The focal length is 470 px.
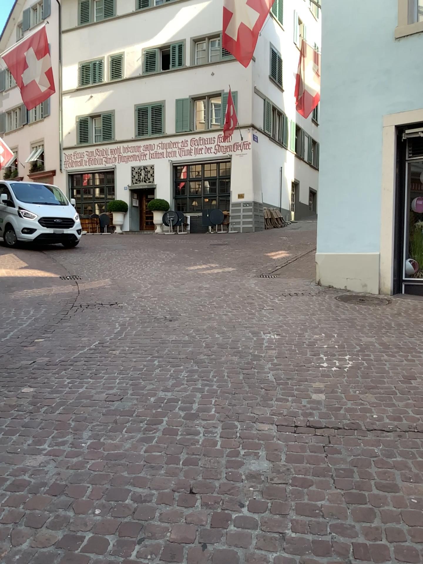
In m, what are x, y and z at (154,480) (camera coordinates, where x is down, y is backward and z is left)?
(0.97, -2.28, 0.28)

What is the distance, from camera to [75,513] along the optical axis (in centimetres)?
207

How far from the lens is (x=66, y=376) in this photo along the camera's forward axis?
3.71 metres

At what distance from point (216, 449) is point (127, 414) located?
734mm

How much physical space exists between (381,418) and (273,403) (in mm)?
676

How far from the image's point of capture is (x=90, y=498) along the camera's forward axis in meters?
2.17

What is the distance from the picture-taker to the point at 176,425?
112 inches

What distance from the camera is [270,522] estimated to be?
6.47ft

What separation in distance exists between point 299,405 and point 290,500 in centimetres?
99

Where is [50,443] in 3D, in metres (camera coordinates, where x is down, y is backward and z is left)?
(0.93, -2.68, 0.92)

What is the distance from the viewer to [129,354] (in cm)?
422

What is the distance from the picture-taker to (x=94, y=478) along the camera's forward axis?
2.32 metres

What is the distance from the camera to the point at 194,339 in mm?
4633

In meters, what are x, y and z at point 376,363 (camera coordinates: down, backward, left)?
(0.67, -3.80, -1.33)

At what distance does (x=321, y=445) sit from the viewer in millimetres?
2559

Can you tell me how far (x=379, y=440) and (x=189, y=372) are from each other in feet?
5.27
